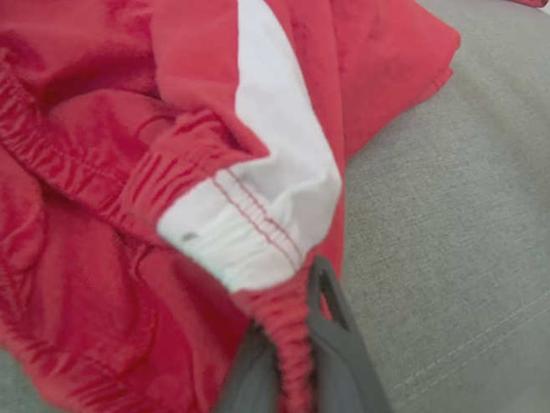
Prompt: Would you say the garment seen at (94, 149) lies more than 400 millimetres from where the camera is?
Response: no

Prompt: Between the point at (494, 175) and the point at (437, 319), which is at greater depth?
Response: point at (494, 175)

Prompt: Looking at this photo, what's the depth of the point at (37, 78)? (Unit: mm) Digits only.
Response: 159

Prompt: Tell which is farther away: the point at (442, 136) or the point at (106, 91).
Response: point at (442, 136)

